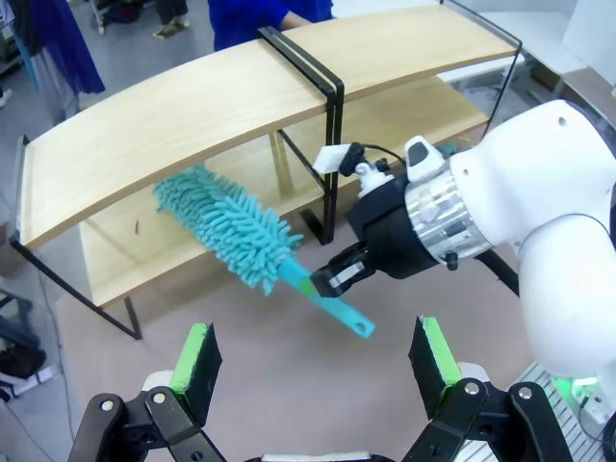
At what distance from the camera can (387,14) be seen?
20.55 inches

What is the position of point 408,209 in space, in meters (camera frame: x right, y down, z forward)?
(0.085, -0.023, 0.287)

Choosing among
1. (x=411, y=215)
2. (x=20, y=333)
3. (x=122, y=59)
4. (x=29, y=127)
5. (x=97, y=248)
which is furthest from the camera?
(x=122, y=59)

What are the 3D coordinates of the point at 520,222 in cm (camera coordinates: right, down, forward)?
(16.1, -1.0, 23.2)

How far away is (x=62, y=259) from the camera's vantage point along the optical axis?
4.729 ft

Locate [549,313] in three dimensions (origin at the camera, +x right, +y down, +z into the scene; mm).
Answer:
(168, 54, 200)

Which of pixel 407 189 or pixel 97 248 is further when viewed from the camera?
pixel 97 248

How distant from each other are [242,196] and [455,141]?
0.62m

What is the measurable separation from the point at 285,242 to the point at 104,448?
37.0 cm

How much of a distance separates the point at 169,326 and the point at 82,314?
20.9cm

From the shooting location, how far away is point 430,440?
7.6 cm

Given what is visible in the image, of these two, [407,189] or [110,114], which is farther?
[110,114]

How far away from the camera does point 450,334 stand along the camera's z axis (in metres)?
0.59

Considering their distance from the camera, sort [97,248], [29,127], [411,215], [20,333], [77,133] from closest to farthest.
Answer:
1. [411,215]
2. [77,133]
3. [97,248]
4. [20,333]
5. [29,127]

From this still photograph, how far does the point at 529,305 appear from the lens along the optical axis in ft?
0.72

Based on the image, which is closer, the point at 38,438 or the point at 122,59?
the point at 38,438

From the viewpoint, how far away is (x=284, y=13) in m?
0.75

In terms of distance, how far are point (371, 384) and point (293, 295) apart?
21.2cm

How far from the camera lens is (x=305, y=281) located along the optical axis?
0.42 meters

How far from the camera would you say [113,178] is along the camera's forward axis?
0.34 meters

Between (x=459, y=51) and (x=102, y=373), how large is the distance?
843 millimetres

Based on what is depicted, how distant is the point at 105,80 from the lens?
230.6 centimetres

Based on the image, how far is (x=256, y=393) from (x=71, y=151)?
1.525 feet
